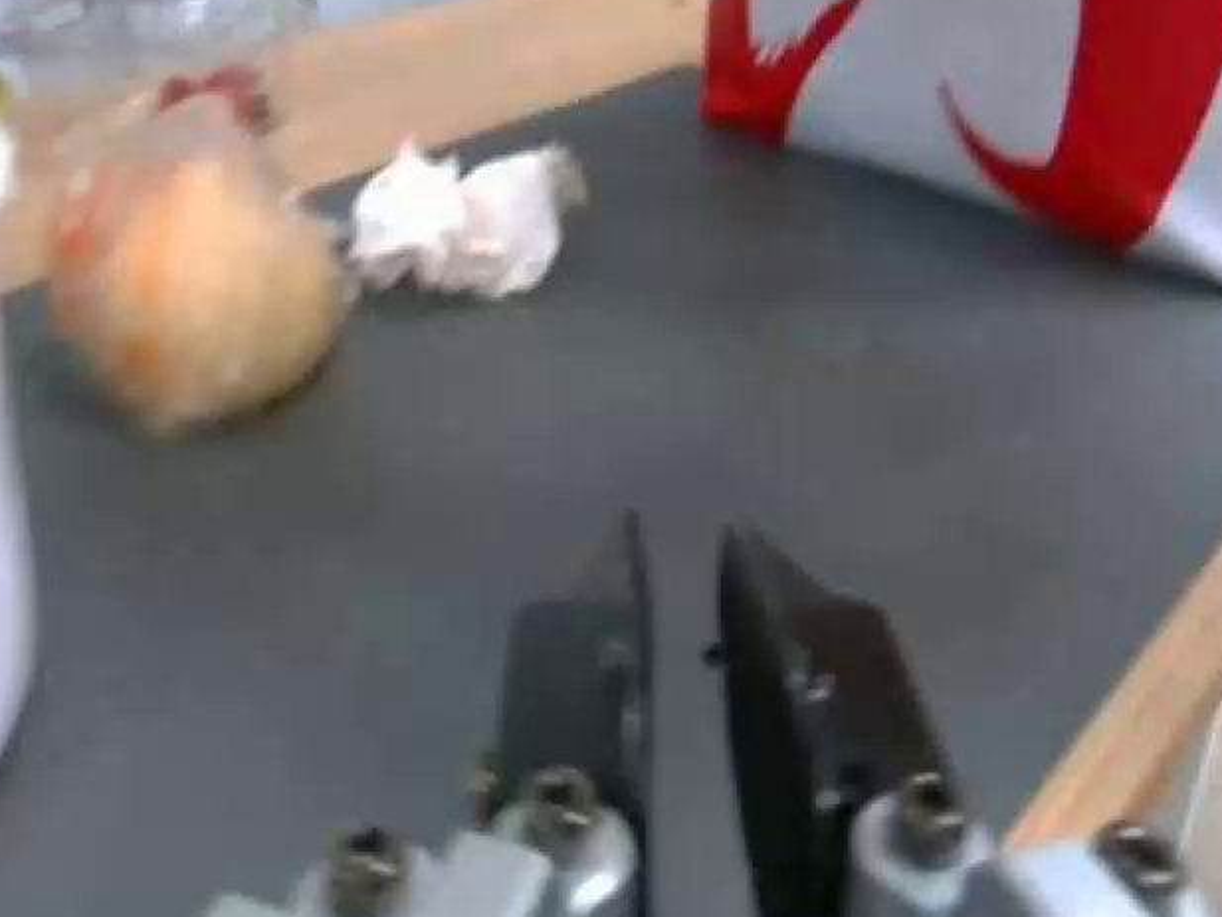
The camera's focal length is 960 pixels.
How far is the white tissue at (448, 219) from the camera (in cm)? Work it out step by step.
True size: about 7.9 cm
Edge pixels: (352, 216), (558, 224)
Size in pixels = sqrt((558 - 352)^2 + (224 - 216)^2) = 206 px
Distance = focal length * true size / size in pixels = 960 * 7.9 / 206 = 36.8 cm
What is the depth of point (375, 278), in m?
0.384
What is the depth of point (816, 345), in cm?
36.2
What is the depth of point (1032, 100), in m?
0.393
